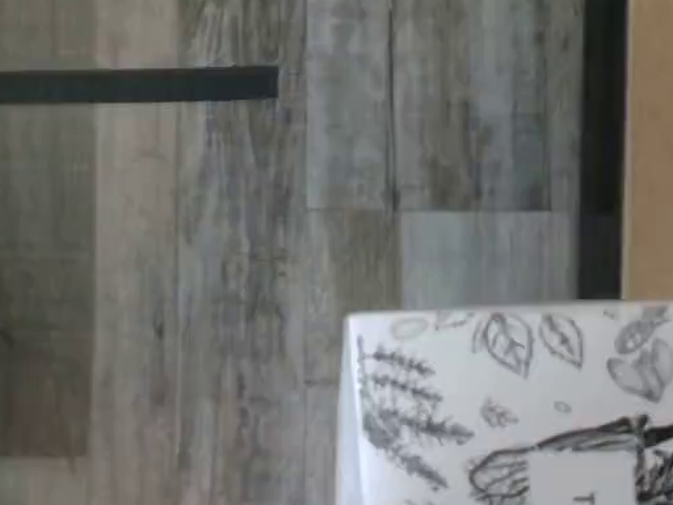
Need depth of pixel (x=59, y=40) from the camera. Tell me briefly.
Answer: The depth is 44.9 cm.
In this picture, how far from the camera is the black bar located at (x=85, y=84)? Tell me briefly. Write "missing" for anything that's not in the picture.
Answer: It's 44.8 cm away.
